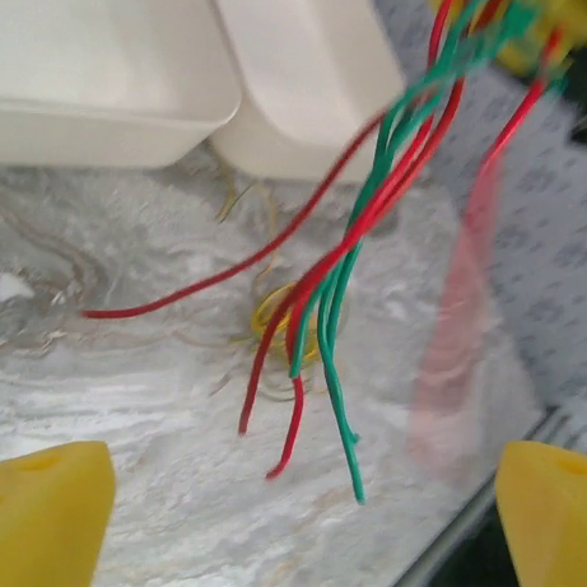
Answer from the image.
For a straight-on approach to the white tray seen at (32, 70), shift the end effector 7.4 in left and 2.2 in up.
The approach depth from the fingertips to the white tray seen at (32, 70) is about 11.8 in.
